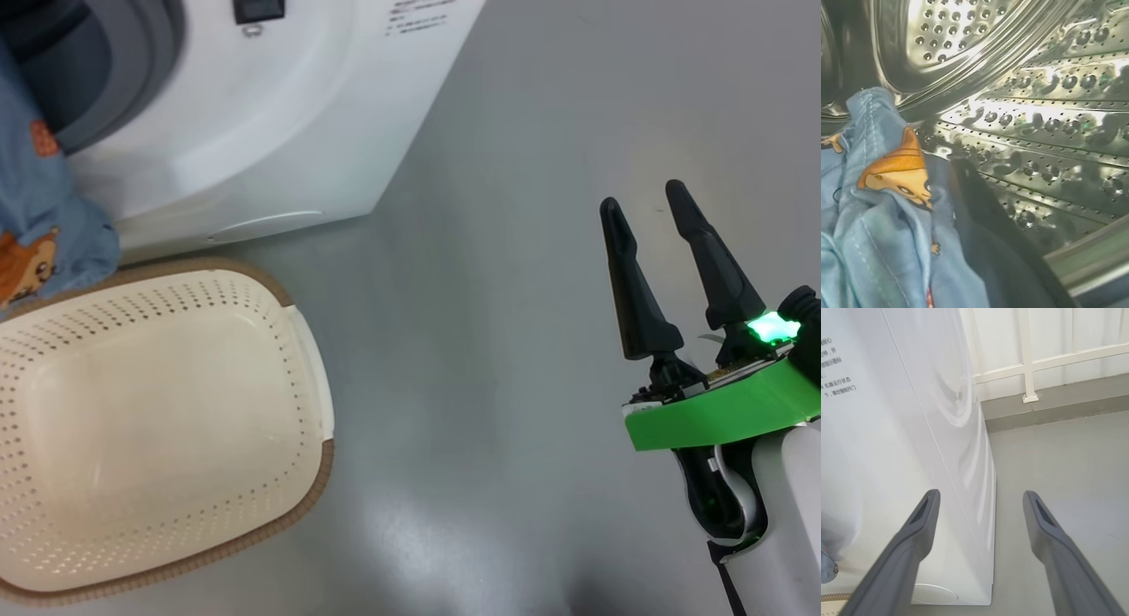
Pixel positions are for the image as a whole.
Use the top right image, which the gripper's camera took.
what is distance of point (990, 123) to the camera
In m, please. 0.337
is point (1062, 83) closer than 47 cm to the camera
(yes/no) yes
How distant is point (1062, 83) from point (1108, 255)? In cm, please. 18.1
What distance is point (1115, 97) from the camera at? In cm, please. 28.2
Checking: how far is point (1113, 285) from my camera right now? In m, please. 0.155
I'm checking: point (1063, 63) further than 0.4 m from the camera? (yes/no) no
